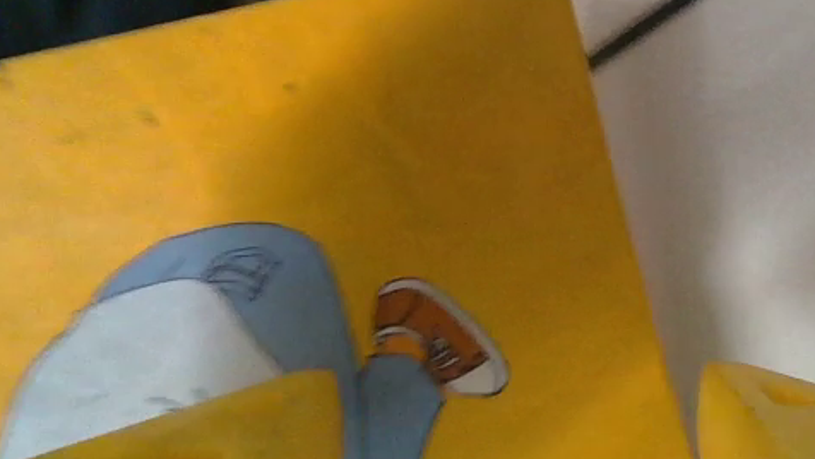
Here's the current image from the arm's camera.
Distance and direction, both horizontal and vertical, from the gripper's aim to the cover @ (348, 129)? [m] Left 0.024 metres / up 0.032 metres.
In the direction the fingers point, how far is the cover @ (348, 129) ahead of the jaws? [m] ~0.020 metres.
